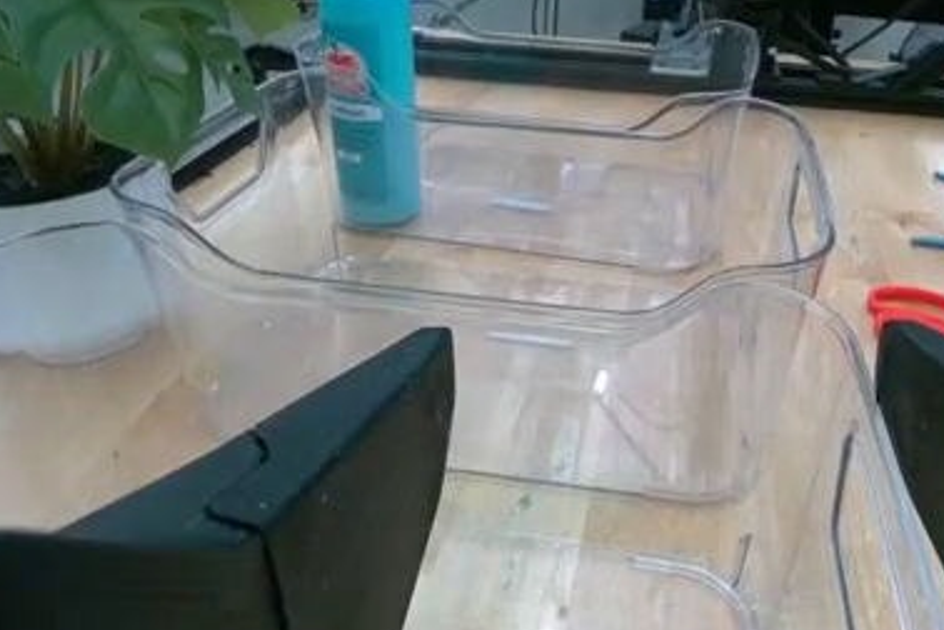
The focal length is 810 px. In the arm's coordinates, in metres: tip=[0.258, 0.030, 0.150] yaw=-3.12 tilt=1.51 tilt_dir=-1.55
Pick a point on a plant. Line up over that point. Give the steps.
Plant: pixel (6, 1)
Going straight down, the gripper lands: below the picture
Error right in the picture: about -0.185 m
Error up in the picture: about 0.151 m
Picture right, in the arm's axes = (cos(yaw), sin(yaw)) = (cos(-3.12), sin(-3.12)) = (-1.000, -0.022)
Picture up, in the arm's axes = (-sin(yaw), cos(yaw)) = (0.022, -1.000)
Move = error right * picture right + error up * picture up = -0.185 * (-1.000, -0.022) + 0.151 * (0.022, -1.000) = (0.188, -0.147) m
New position = tip + move = (0.258, 0.030) + (0.188, -0.147) = (0.446, -0.117) m
Distance to move = sqrt(0.188^2 + (-0.147)^2) = 0.239 m
Lined up to begin with (within 0.02 m)? 0.239 >= 0.02, so no
